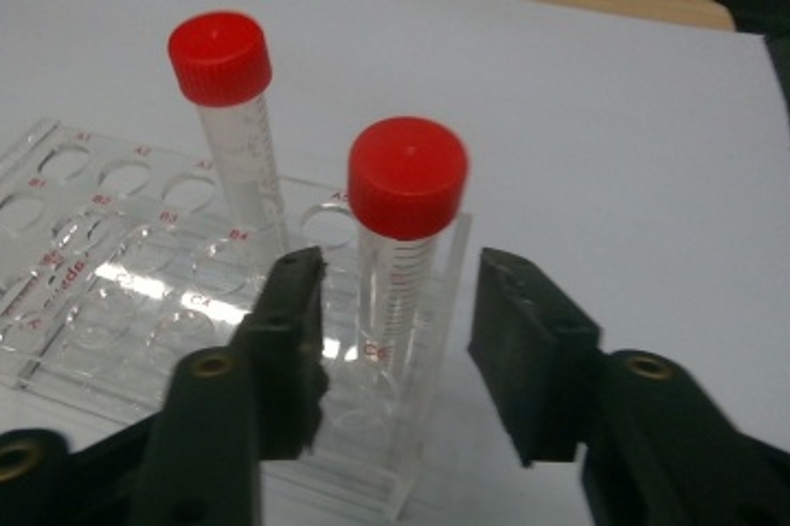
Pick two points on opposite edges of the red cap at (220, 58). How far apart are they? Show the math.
Actual size ≈ 2.0 cm
Opposite edges: (175, 68), (267, 49)
Size in the image = √((267 − 175)² + (68 − 49)²) = 94 px
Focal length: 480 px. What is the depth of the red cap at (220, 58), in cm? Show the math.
Depth = focal length × actual size ÷ size in the image = 480 × 2.0 ÷ 94 = 10.2 cm
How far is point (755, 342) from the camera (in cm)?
19.7
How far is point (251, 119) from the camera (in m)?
0.110
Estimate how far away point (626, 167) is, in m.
0.257
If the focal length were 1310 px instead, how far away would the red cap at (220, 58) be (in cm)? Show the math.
Depth = focal length × actual size ÷ size in the image = 1310 × 2.0 ÷ 94 = 27.9 cm
